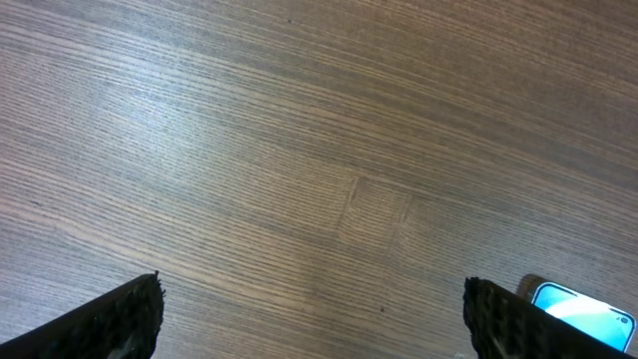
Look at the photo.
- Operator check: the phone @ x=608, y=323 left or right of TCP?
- Right
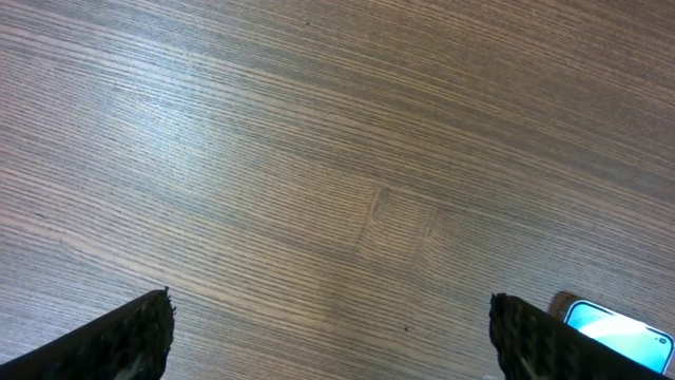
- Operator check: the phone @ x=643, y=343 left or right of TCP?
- Right
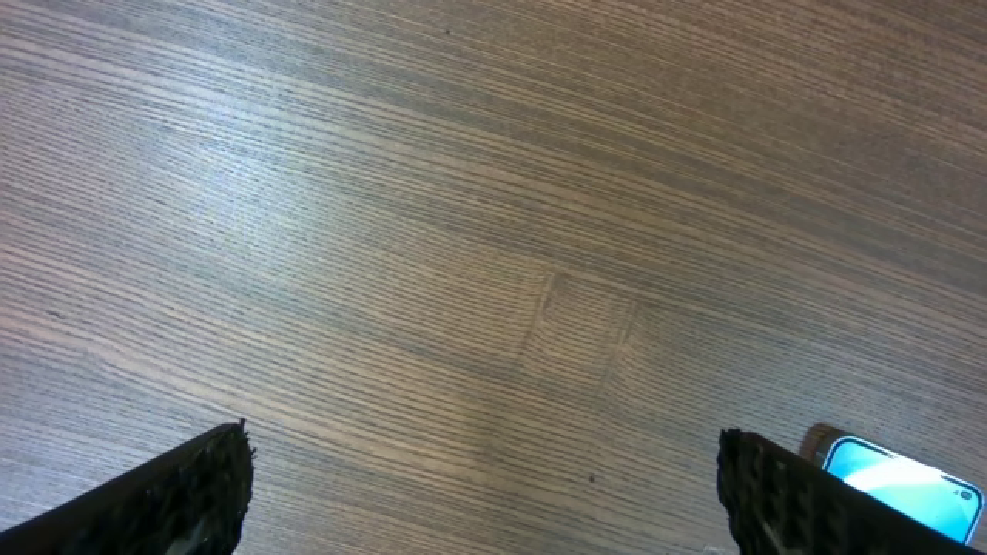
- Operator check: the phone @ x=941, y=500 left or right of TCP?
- Right
